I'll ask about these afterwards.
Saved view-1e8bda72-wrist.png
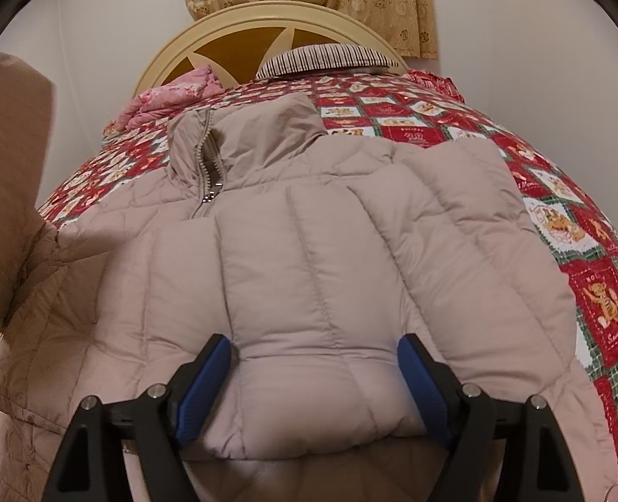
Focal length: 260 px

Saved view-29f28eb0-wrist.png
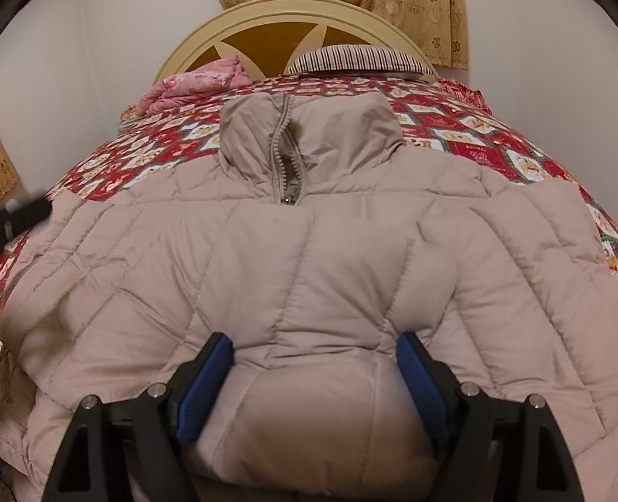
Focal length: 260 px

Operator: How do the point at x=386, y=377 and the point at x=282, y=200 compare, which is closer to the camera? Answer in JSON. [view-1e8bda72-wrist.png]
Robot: {"result": "point at x=386, y=377"}
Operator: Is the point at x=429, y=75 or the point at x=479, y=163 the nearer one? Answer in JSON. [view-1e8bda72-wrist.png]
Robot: {"result": "point at x=479, y=163"}
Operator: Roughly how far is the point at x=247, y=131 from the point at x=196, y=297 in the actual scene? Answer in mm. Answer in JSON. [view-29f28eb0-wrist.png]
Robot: {"result_mm": 166}
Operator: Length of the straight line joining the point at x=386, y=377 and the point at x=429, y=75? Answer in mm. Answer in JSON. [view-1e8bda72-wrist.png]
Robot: {"result_mm": 1608}
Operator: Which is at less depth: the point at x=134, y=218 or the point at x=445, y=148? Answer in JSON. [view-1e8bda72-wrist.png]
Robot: {"result": "point at x=445, y=148"}
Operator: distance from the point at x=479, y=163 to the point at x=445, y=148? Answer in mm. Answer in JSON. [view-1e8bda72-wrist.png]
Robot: {"result_mm": 27}
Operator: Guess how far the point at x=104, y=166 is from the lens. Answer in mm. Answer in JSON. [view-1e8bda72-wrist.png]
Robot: {"result_mm": 573}
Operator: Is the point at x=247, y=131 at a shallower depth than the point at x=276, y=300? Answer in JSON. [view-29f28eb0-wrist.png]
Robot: {"result": false}
